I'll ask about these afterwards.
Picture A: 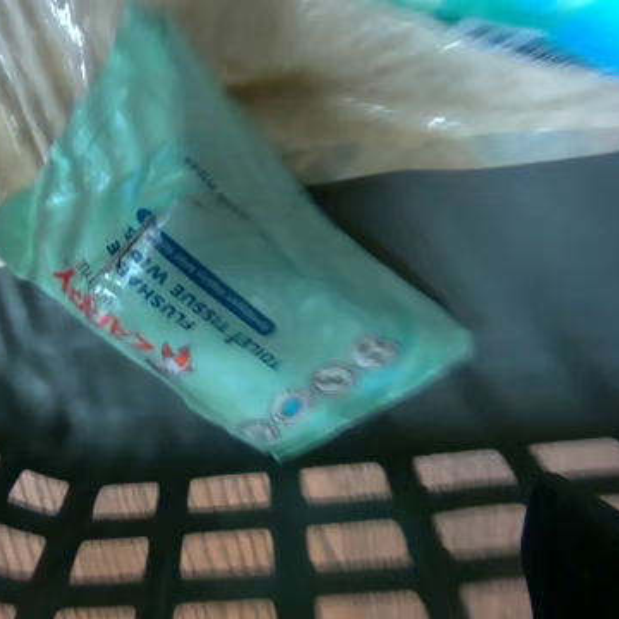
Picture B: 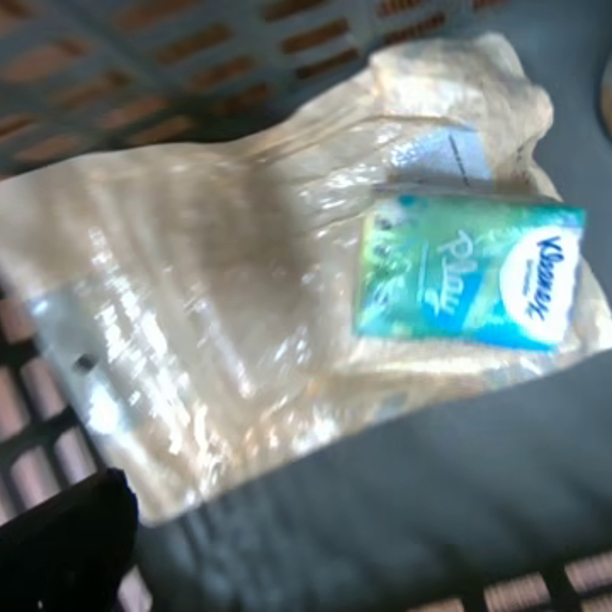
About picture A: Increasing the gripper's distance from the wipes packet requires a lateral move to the right.
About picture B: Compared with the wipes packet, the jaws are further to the left in the image.
